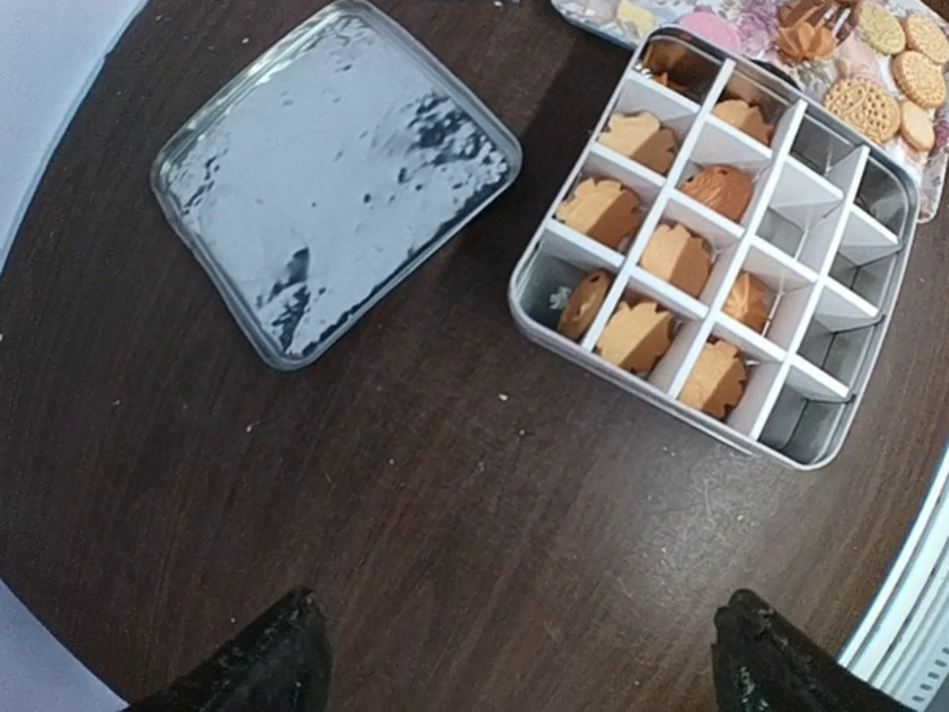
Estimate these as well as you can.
<question>Suppose the golden cookie at x=918, y=77 is pushed on its right side, camera view. Does it slide toward the pink cookie at x=709, y=25?</question>
<answer>Yes</answer>
<question>In a horizontally mirrored copy of this shot, the pink cookie at x=709, y=25 sits on which side of the golden cookie at x=918, y=77, right or left?</question>
<answer>Right</answer>
